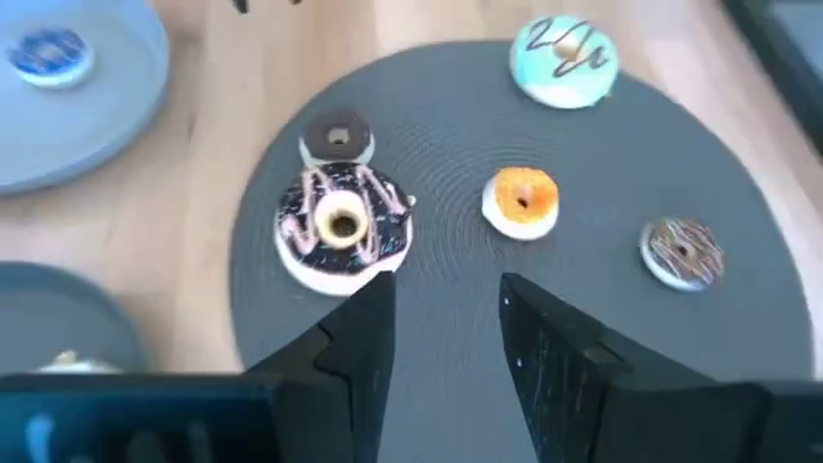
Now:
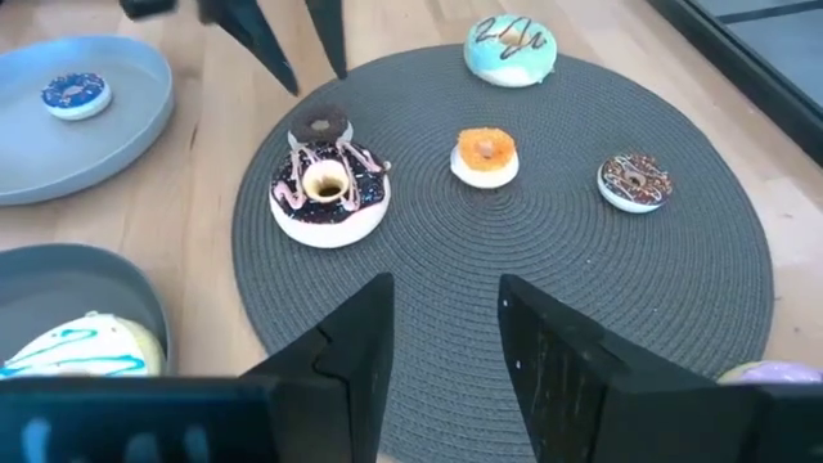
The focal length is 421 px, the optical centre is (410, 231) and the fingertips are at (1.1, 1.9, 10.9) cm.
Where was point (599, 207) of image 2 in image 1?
[640, 278]
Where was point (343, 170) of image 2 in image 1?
[363, 206]
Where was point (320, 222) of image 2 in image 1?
[332, 272]
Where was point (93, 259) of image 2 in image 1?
[68, 284]
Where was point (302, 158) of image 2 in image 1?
[316, 186]
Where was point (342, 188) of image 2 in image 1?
[359, 227]
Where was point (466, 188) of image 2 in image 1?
[495, 234]
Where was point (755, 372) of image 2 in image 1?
out of view
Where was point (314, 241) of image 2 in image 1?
[324, 288]
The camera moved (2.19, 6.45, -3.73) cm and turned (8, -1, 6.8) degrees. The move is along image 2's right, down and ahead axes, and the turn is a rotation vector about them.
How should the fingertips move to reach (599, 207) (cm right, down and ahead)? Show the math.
Match in image 1: (640, 278)
Lens distortion: small
Without the rotation = (640, 278) rotated by (-8, 1, -6.8) degrees = (662, 310)
Parallax in y = 310 - 207 = 103 px
Pixels from centre = 310 - 231 = 79 px
Depth = (focal length · move down - pixels from centre · move ahead) / parallax = (421 · 6.45 - 79 · (-3.73)) / 103 = (2715.45 - (-294.67)) / 103 = 3010.12 / 103 = 29.2 cm
Right of the camera ≈ 13.3 cm
Down from the camera ≈ -1.6 cm
From the fingertips = (right, down, depth) - fingertips = (13.3, -1.6, 29.2) - (1.1, 1.9, 10.9) = (12.2, -3.5, 18.3) cm
Between the fingers? no
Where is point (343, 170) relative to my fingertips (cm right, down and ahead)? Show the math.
Match in image 1: (363, 206)
Lens distortion: small
Without the rotation = (363, 206) rotated by (-8, 1, -6.8) degrees = (371, 270)
Parallax in y = 270 - 170 = 100 px
Pixels from centre = 270 - 231 = 39 px
Depth = (focal length · move down - pixels from centre · move ahead) / parallax = (421 · 6.45 - 39 · (-3.73)) / 100 = (2715.45 - (-145.47)) / 100 = 2860.92 / 100 = 28.6 cm
Right of the camera = (x - centre x) · depth / focal length = (343 - 410) · 28.6 / 421 = -4.6 cm
Down from the camera = (y - centre y) · depth / focal length = (170 - 231) · 28.6 / 421 = -4.1 cm
From the fingertips = (right, down, depth) - fingertips = (-4.6, -4.1, 28.6) - (1.1, 1.9, 10.9) = (-5.7, -6.0, 17.7) cm
Between the fingers? no
